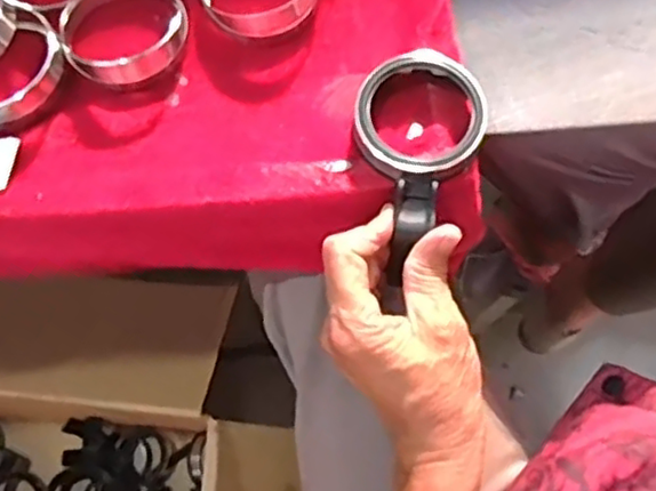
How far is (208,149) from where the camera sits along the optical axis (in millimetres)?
408

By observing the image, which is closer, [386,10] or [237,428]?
[386,10]

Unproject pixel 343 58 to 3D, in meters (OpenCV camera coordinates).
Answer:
(0.009, -0.110, 0.426)

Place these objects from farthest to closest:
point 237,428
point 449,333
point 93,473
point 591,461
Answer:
point 93,473 > point 237,428 > point 591,461 > point 449,333

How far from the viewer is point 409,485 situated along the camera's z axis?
375 mm

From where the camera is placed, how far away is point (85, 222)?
407 millimetres

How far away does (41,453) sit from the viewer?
3.451ft

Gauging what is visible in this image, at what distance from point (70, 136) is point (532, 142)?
10.56 inches

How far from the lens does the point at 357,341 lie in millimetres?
363

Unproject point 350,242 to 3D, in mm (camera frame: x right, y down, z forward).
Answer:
(11, -2, 374)

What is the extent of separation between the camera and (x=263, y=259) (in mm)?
452

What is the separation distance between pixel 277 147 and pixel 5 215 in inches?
6.00

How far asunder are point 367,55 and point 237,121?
8.5 cm

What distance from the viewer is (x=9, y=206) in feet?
1.305

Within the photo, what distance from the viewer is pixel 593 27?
44.6 cm

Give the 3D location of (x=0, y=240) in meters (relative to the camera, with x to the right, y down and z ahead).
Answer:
(-0.189, -0.003, 0.421)

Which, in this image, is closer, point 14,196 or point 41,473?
point 14,196

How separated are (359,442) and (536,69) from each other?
27.2 centimetres

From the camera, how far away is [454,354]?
37.2 cm

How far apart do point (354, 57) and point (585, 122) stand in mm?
141

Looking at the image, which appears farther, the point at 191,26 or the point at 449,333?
the point at 191,26

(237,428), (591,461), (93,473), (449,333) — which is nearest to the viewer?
(449,333)

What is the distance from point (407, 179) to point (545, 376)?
788mm
